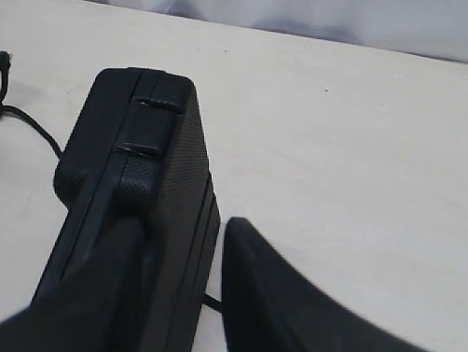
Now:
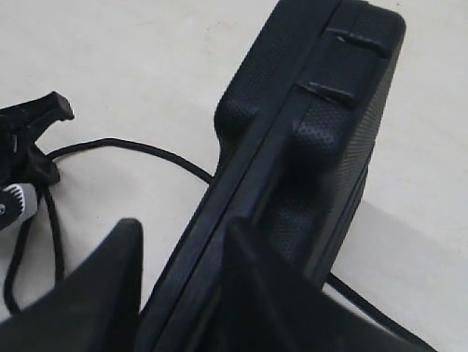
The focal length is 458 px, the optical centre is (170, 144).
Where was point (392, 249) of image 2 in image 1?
hidden
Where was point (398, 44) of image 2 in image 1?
[190, 101]
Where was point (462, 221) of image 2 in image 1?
[302, 224]
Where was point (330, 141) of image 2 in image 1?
[145, 188]
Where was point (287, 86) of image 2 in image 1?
[108, 149]
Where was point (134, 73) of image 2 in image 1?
[3, 145]
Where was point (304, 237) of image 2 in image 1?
[147, 270]
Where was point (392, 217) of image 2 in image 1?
hidden
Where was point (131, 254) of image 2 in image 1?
on the gripper
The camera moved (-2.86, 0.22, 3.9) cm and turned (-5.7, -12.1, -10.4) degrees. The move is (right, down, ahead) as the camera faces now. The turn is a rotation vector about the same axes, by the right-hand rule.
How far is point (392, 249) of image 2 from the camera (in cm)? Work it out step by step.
Match in image 1: hidden, so can't triangulate
Depth ≈ 35.5 cm
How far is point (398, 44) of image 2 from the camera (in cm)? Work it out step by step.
Match in image 1: (190, 101)
Lens distortion: small
Corrected for the turn = (190, 101) rotated by (5.7, 12.1, 10.4) degrees = (302, 66)
Disparity in x = 302 - 398 = -96 px
Pixels from centre = 302 - 170 = 132 px
Depth = (focal length · move right - pixels from centre · move ahead) / disparity = (458 · (-2.86) - 132 · 3.9) / (-96) = (-1309.88 - 514.8) / (-96) = -1824.68 / (-96) = 19.0 cm
